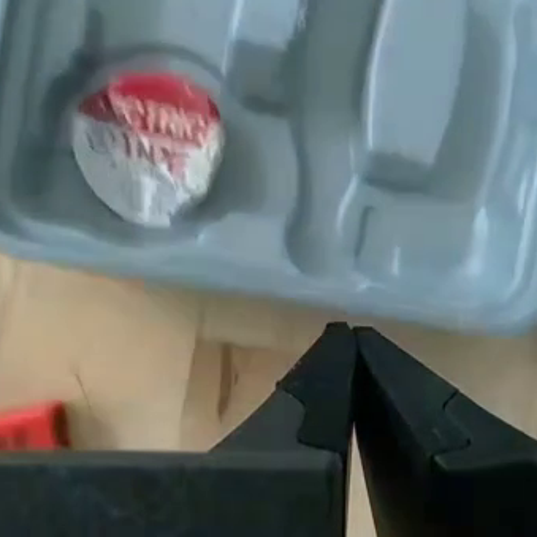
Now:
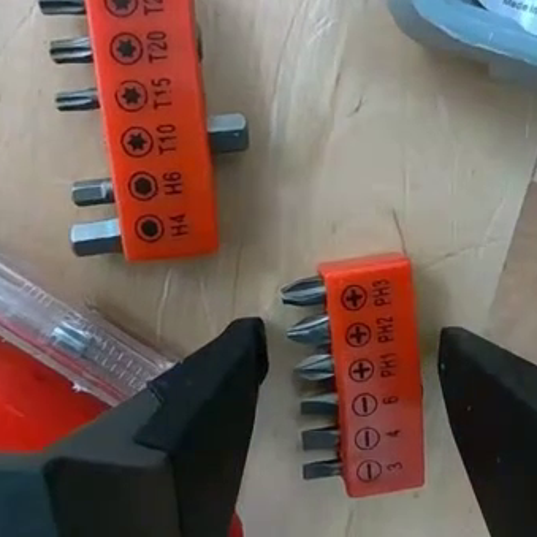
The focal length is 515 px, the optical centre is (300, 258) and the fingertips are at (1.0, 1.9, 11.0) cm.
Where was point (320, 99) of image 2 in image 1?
[2, 287]
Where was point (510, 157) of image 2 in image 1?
[175, 321]
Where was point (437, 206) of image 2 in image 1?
[115, 363]
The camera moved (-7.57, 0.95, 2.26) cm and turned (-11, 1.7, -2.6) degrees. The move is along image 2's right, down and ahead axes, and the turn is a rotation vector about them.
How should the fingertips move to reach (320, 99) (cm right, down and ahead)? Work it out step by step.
Match in image 1: (2, 287)
Lens distortion: small
Without the rotation = (2, 287) rotated by (11, -1.7, 2.6) degrees = (-21, 173)
Disparity in x = -21 - 320 = -341 px
Pixels from centre = -21 - 300 = -321 px
Depth = (focal length * move right - pixels from centre * move ahead) / disparity = (515 * (-7.57) - (-321) * 2.26) / (-341) = (-3898.55 - (-725.46)) / (-341) = -3173.09 / (-341) = 9.3 cm
Right of the camera = (x - centre x) * depth / focal length = (320 - 300) * 9.3 / 515 = 0.4 cm
Down from the camera = (y - centre y) * depth / focal length = (99 - 258) * 9.3 / 515 = -2.9 cm
Offset = (right, down, depth) - fingertips = (0.4, -2.9, 9.3) - (1.0, 1.9, 11.0) = (-0.6, -4.8, -1.7) cm
Between the fingers? no
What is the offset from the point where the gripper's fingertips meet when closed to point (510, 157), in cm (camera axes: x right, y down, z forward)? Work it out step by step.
Match in image 1: (175, 321)
Lens distortion: small
Without the rotation = (175, 321) rotated by (11, -1.7, 2.6) degrees = (159, 216)
Disparity in x = 159 - 510 = -351 px
Pixels from centre = 159 - 300 = -141 px
Depth = (focal length * move right - pixels from centre * move ahead) / disparity = (515 * (-7.57) - (-141) * 2.26) / (-351) = (-3898.55 - (-318.66)) / (-351) = -3579.89 / (-351) = 10.2 cm
Right of the camera = (x - centre x) * depth / focal length = (510 - 300) * 10.2 / 515 = 4.2 cm
Down from the camera = (y - centre y) * depth / focal length = (157 - 258) * 10.2 / 515 = -2.0 cm
Offset = (right, down, depth) - fingertips = (4.2, -2.0, 10.2) - (1.0, 1.9, 11.0) = (3.2, -3.9, -0.8) cm
Between the fingers? no
